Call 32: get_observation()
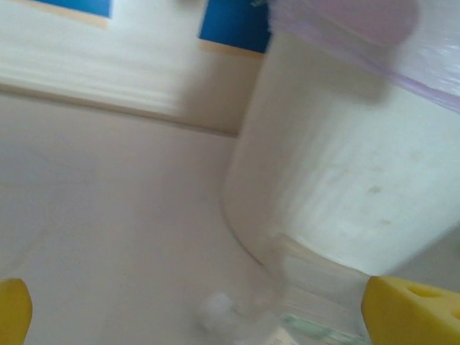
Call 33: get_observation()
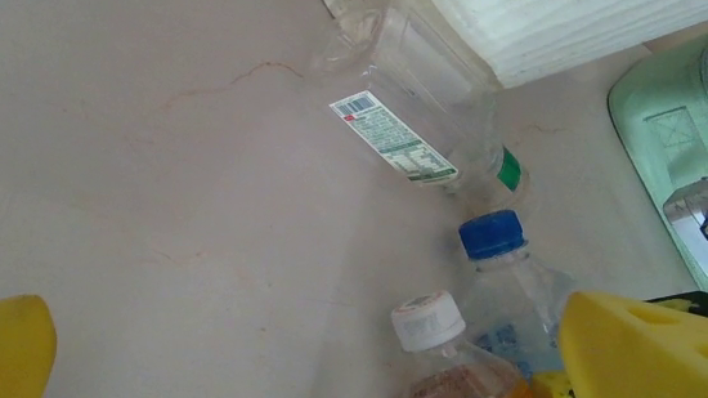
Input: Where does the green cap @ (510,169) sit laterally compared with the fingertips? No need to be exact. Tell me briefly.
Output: 118mm to the right, more or less.
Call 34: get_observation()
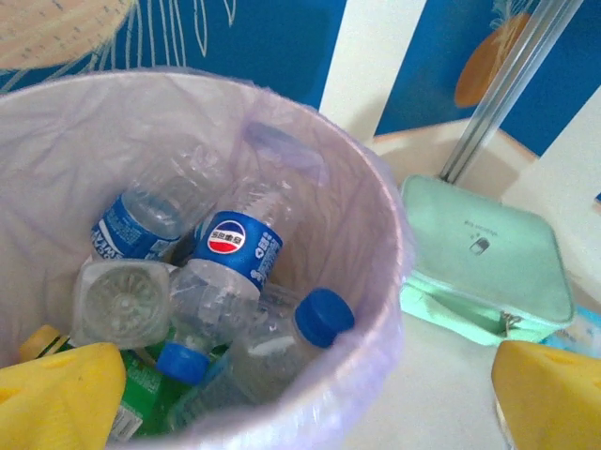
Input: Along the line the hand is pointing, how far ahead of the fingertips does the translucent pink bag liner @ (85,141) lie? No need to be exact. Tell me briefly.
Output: Something like 210mm.
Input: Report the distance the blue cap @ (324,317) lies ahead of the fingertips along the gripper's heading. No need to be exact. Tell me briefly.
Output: Around 90mm to go.
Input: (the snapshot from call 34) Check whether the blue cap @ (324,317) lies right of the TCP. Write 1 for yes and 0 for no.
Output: 1
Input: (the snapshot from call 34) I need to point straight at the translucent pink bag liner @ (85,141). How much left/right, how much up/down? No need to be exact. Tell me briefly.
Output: The move is 168mm to the left and 8mm up.
